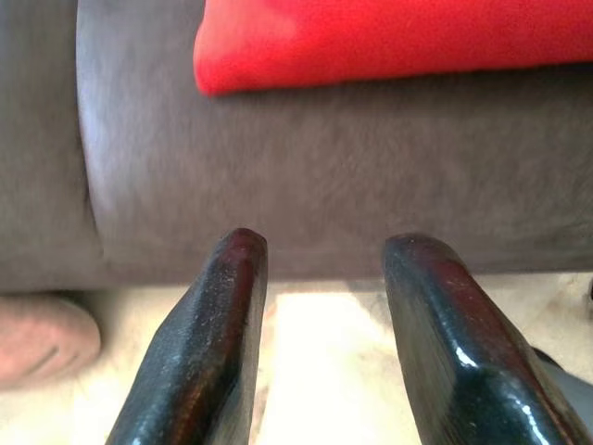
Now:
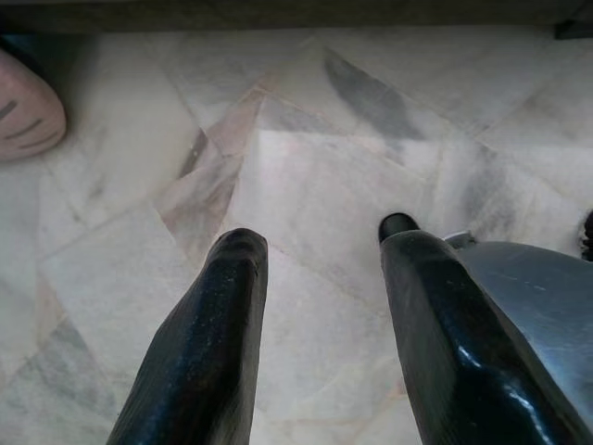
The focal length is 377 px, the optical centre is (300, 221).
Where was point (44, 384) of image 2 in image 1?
out of view
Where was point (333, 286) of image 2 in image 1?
out of view
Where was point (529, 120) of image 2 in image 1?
[556, 330]
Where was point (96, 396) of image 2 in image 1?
out of view
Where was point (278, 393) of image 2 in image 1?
out of view
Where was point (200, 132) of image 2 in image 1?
hidden
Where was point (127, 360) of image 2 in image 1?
out of view
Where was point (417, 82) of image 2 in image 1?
hidden
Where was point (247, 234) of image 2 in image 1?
on the gripper
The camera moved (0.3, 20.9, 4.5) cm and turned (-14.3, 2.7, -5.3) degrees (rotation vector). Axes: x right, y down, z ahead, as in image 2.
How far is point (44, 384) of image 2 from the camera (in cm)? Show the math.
In image 1: out of view, so can't triangulate
Depth ≈ 77.2 cm
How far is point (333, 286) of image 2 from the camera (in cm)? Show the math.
In image 1: out of view, so can't triangulate
Depth ≈ 64.5 cm
